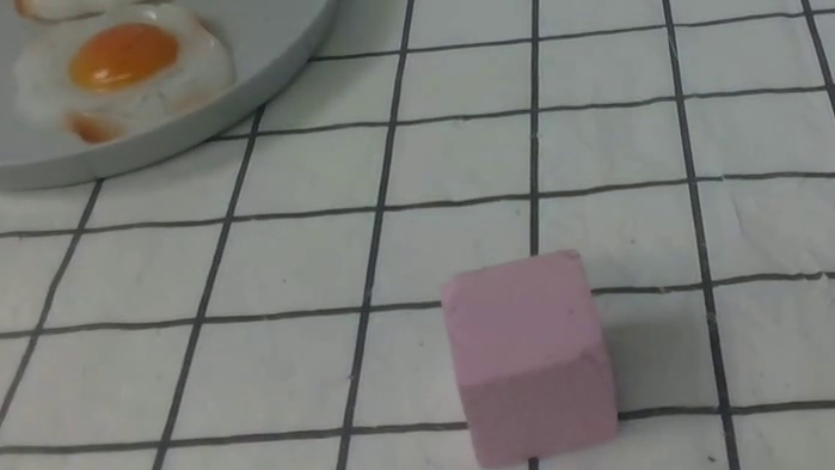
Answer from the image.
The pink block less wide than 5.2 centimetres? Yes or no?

Yes

